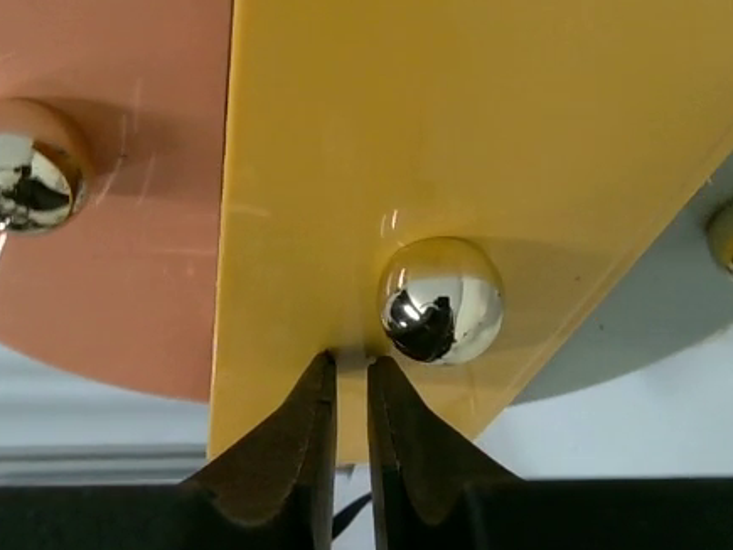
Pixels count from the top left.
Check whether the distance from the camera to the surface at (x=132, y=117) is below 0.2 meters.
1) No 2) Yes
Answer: 2
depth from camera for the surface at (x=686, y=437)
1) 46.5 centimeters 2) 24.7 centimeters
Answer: 2
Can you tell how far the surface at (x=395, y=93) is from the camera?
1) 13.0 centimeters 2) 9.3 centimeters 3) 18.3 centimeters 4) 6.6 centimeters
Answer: 2
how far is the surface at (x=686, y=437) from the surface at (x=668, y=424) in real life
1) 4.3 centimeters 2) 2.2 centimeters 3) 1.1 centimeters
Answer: 3
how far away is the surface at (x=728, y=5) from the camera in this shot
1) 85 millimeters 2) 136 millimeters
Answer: 1
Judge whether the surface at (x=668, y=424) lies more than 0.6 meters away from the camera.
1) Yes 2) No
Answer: 2
